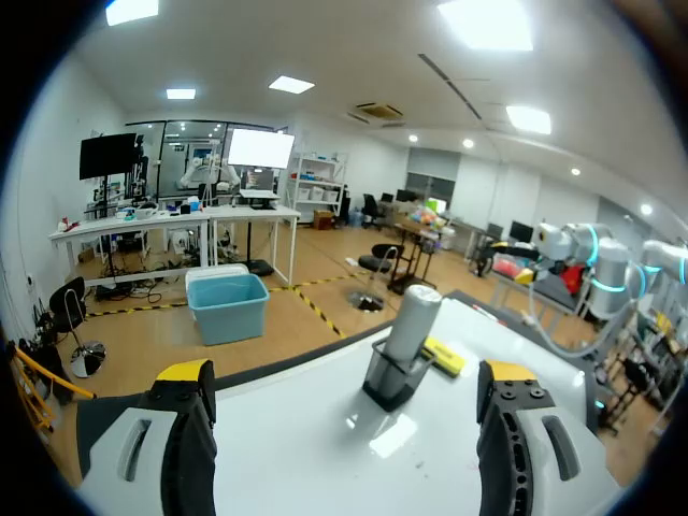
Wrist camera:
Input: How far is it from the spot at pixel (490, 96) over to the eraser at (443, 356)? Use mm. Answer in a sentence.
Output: Measured point to point, the spot at pixel (490, 96) and the eraser at (443, 356) are 3061 mm apart.
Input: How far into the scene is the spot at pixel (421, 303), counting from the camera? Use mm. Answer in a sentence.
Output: Seen from the camera, the spot at pixel (421, 303) lies at a depth of 253 mm.
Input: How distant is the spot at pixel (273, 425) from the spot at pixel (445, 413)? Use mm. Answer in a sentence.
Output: Going straight from the spot at pixel (445, 413) to the spot at pixel (273, 425) covers 275 mm.
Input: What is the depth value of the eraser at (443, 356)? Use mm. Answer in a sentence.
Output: Seen from the camera, the eraser at (443, 356) lies at a depth of 409 mm.
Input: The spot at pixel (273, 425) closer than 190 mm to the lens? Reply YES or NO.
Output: NO
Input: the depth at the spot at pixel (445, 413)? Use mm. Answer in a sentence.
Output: The z-distance from the camera to the spot at pixel (445, 413) is 302 mm.
